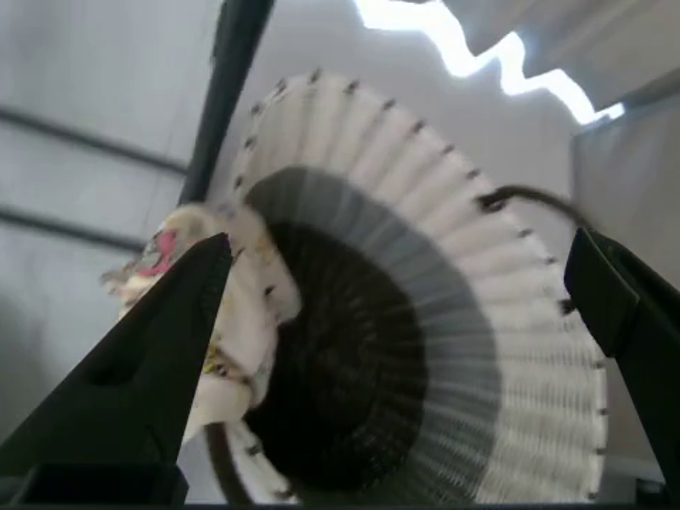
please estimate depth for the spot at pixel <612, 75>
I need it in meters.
Around 0.97 meters.
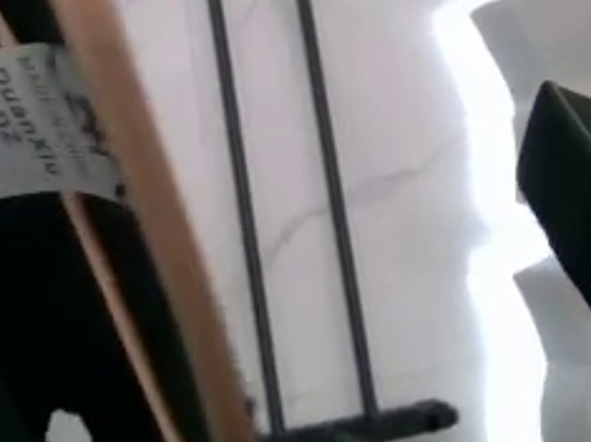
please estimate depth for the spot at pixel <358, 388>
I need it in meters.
Around 1.16 meters.
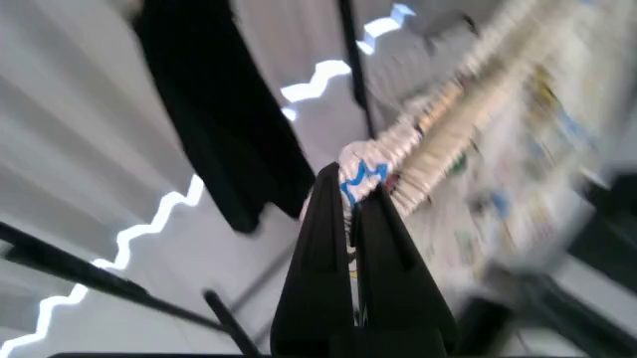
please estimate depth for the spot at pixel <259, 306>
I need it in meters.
Around 1.09 meters.
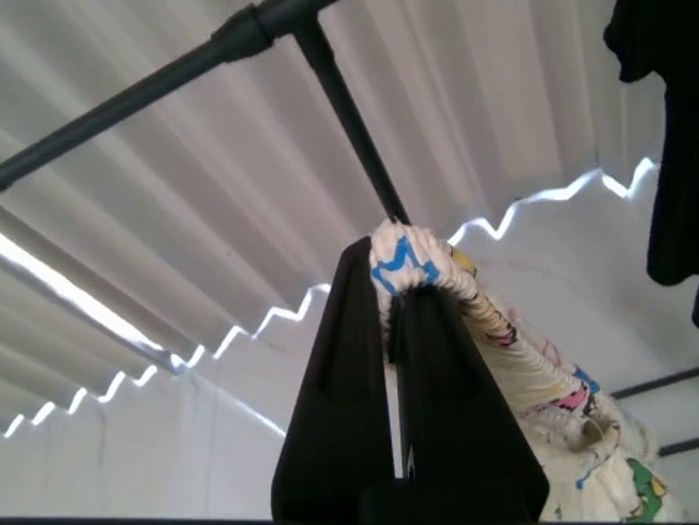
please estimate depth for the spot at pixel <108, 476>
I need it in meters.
Around 1.56 meters.
